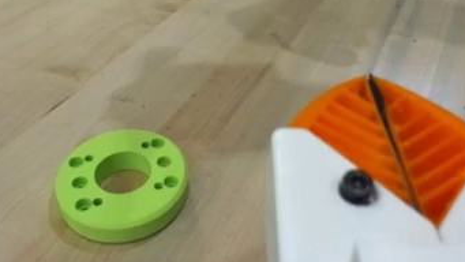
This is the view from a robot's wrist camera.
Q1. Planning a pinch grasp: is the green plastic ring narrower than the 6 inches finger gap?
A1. yep

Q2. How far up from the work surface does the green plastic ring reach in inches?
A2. 0.8 inches

